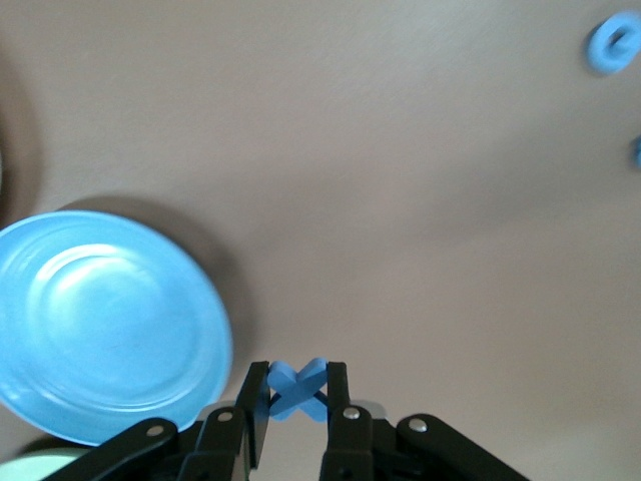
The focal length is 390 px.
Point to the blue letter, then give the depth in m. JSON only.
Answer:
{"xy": [294, 390], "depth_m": 0.147}

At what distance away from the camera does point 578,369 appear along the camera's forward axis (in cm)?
32.6

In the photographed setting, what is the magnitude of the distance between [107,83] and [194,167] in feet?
0.256

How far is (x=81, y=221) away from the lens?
0.269m

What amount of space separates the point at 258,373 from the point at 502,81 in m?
0.242

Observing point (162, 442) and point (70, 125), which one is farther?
point (70, 125)

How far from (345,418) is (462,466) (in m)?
0.035

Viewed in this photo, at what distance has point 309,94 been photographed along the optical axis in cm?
26.2

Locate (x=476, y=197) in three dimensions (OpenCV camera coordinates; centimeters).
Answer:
(11.2, -3.2, 28.2)

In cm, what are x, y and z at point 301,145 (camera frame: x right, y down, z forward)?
(-1.5, -6.7, 27.2)

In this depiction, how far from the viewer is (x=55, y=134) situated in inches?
10.59

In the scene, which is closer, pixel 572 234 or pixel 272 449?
pixel 572 234

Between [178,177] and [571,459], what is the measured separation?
0.422 m

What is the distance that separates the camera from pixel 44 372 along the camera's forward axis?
31.5cm

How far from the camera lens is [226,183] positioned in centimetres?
27.9

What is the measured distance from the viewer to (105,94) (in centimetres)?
26.2

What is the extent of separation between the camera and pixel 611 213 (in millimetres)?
286

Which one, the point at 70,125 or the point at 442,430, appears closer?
the point at 442,430
